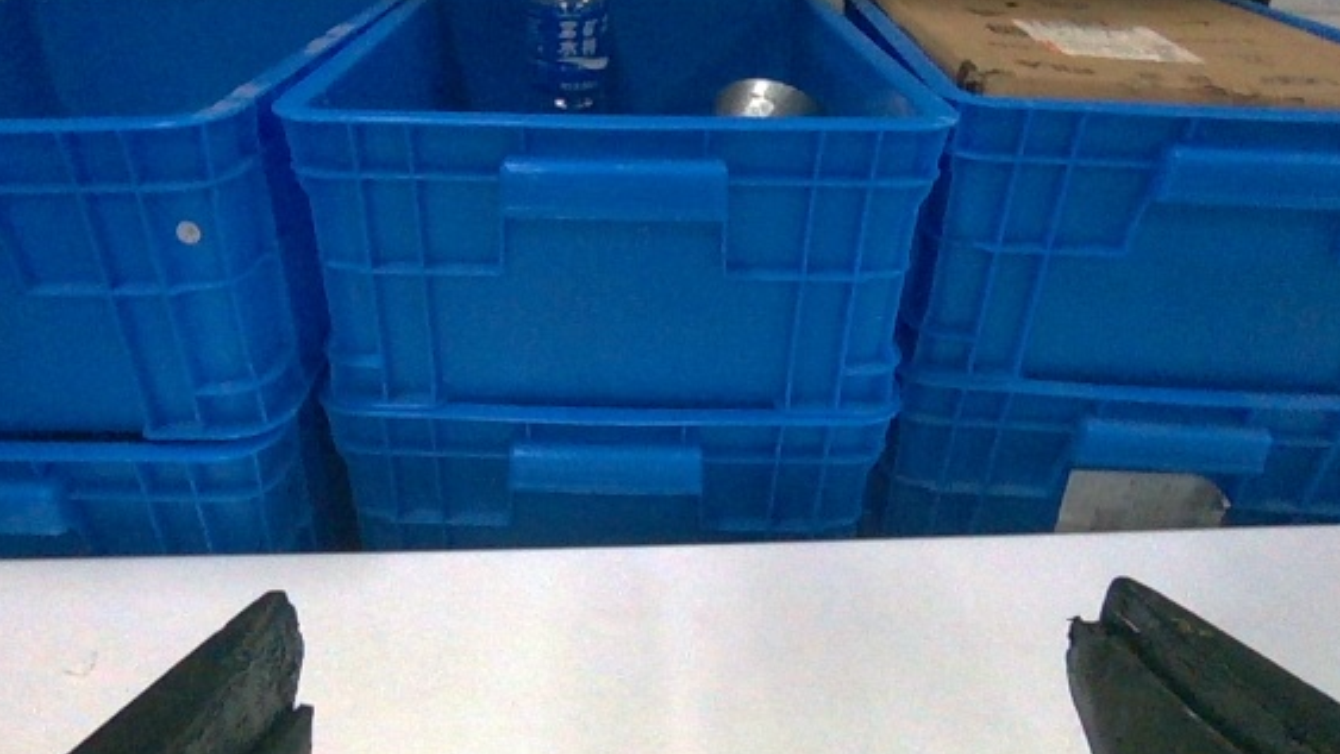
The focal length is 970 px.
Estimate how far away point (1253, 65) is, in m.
0.591
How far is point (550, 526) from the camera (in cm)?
55.5
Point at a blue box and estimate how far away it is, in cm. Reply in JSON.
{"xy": [650, 255], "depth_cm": 46.7}
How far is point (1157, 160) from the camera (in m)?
0.475
